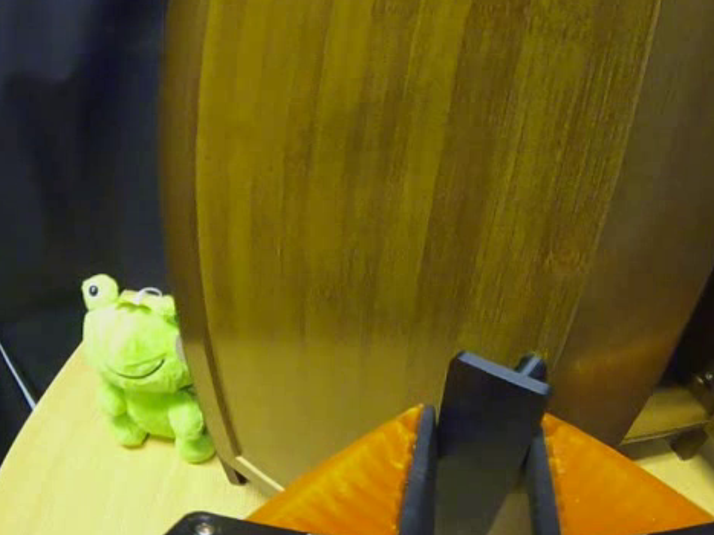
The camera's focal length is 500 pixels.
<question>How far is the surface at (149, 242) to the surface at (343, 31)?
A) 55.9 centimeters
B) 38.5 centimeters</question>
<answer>A)</answer>
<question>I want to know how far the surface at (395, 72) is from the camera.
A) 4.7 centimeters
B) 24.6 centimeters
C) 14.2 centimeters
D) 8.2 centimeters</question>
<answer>C)</answer>
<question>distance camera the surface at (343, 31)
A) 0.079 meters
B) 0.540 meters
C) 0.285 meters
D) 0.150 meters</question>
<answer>D)</answer>
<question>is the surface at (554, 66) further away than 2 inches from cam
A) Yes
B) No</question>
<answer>A)</answer>
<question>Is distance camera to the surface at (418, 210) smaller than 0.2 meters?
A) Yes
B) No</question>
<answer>A)</answer>
